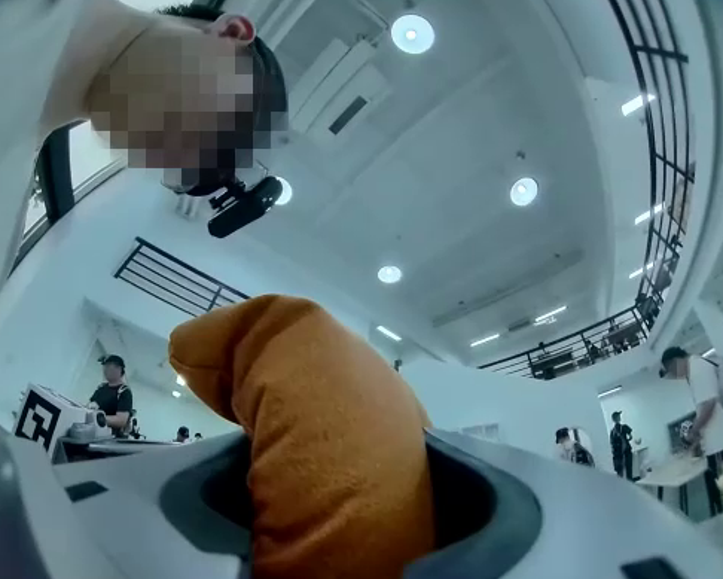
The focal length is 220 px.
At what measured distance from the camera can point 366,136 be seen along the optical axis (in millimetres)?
3841

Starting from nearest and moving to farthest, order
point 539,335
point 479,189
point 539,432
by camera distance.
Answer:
point 539,432 → point 479,189 → point 539,335

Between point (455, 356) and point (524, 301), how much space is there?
3.27 m

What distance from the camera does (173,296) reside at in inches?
112.36

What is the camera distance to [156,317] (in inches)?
94.45

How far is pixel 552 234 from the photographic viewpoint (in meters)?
4.73

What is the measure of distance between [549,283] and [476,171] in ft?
14.51

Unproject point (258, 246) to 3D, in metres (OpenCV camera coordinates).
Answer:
(-2.200, -0.963, 4.550)

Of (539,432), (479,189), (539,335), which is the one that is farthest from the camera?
(539,335)

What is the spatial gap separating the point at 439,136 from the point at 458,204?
1514mm

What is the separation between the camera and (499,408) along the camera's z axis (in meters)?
3.29

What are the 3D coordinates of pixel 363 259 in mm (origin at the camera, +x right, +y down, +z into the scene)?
(60, -788, 5938)

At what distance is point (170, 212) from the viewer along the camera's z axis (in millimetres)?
3305

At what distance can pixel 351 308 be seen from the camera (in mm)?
5764

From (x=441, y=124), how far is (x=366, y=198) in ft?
6.72

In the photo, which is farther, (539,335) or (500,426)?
(539,335)

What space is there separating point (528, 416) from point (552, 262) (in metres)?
4.55

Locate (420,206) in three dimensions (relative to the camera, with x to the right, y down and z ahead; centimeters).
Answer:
(128.3, -183.4, 479.0)

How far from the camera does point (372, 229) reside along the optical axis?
17.393 ft

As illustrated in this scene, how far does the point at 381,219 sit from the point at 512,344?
22.775ft

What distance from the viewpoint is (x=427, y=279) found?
633.0 centimetres

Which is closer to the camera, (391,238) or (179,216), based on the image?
(179,216)

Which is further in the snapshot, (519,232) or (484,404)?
(519,232)
